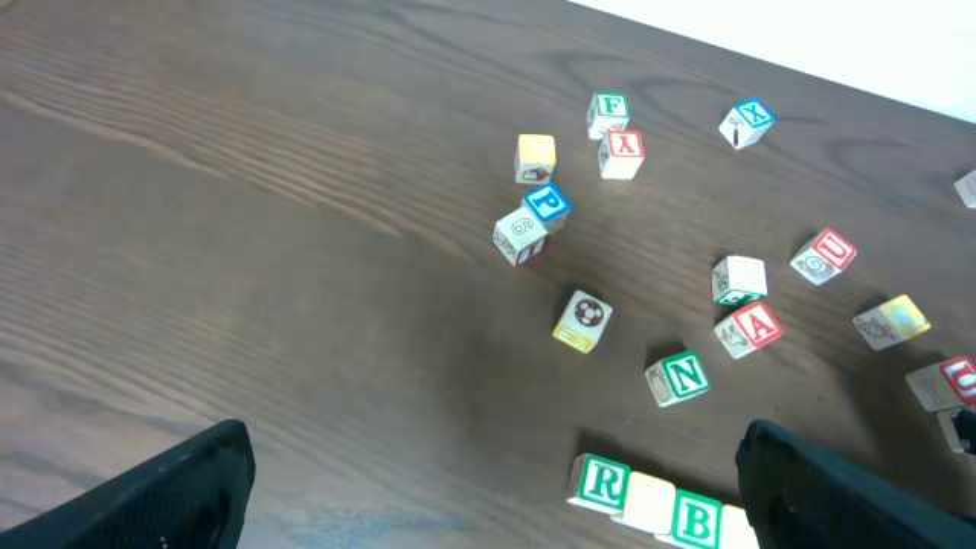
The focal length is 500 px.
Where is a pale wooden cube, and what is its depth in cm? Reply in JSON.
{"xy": [584, 319], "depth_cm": 35.4}
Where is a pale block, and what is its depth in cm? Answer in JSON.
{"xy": [751, 119], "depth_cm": 45.7}
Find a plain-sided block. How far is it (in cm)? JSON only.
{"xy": [737, 273], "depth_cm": 38.2}
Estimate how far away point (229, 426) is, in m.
0.090
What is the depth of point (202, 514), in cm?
8.2
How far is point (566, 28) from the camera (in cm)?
53.2
